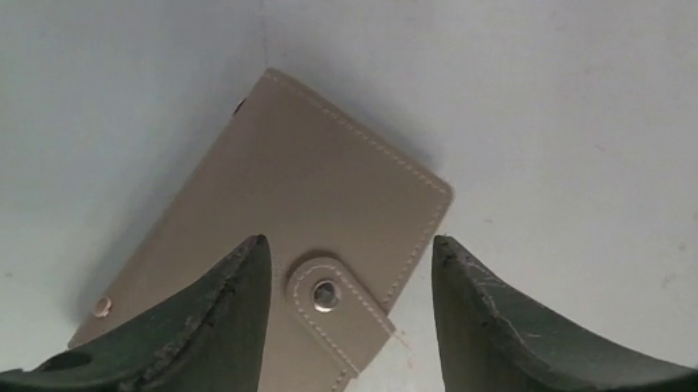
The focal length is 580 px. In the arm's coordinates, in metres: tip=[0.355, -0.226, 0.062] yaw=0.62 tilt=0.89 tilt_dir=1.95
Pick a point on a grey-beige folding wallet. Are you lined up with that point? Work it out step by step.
Grey-beige folding wallet: at (319, 193)
Going straight down, the gripper lands at: (319, 235)
Error right in the image: about 0.001 m
Error up in the image: about 0.013 m
Image right, in the arm's axes = (cos(yaw), sin(yaw)) = (cos(0.62), sin(0.62)) = (0.814, 0.581)
Image up, in the arm's axes = (-sin(yaw), cos(yaw)) = (-0.581, 0.814)
Move = error right * image right + error up * image up = 0.001 * (0.814, 0.581) + 0.013 * (-0.581, 0.814) = (-0.007, 0.011) m
New position = tip + move = (0.355, -0.226) + (-0.007, 0.011) = (0.348, -0.215) m
Distance to move = sqrt((-0.007)^2 + 0.011^2) = 0.013 m
Lined up (within 0.02 m)? 0.013 < 0.02, so yes
